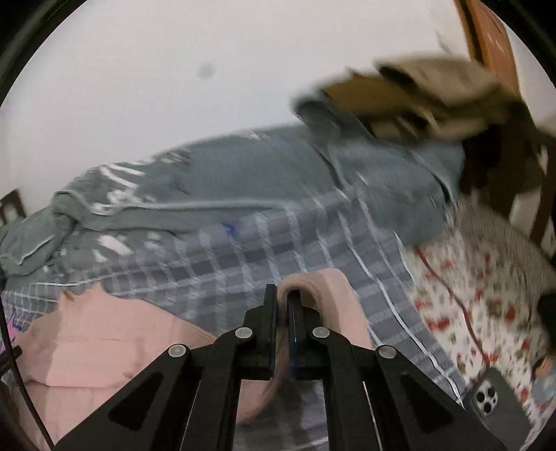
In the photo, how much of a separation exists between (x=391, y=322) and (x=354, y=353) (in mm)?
203

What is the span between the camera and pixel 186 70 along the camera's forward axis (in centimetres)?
47.8

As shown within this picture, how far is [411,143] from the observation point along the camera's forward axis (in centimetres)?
29.5

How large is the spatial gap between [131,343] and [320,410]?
25.0cm

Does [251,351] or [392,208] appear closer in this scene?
[251,351]

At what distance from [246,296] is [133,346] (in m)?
0.18

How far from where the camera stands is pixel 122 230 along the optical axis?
0.32 metres

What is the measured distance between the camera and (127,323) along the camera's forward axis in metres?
0.24

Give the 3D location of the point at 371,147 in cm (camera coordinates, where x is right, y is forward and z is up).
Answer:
(14.9, 31.7, 14.9)

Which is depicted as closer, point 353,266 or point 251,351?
point 251,351

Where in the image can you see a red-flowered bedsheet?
[480, 298]

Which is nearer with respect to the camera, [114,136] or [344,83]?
[344,83]

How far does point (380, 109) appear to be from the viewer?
257 millimetres

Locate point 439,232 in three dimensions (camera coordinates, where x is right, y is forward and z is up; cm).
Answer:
(29.8, 32.8, 0.7)

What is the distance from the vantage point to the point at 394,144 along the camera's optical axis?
30.9cm

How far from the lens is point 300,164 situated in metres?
0.36

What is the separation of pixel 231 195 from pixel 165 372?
12.06 inches

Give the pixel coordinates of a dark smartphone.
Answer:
(493,409)

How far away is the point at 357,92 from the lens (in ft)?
0.86
